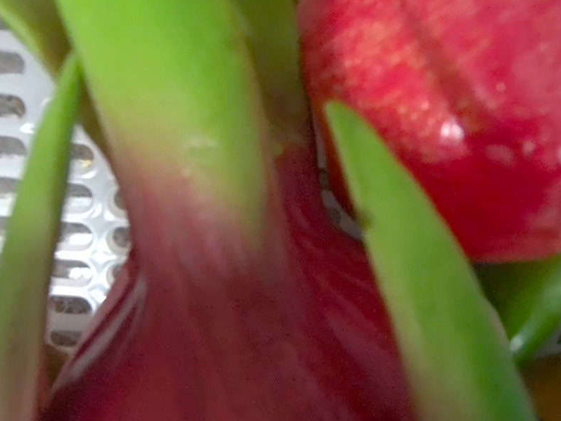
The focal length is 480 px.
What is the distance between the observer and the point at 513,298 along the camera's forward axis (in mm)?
108

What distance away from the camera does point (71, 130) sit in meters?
0.07

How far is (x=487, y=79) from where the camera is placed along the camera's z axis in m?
0.06

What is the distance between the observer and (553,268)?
0.10 m

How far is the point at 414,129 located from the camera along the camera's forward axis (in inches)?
2.72

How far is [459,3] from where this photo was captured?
0.06m

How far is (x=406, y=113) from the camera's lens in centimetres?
6.9

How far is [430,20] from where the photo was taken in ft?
0.21
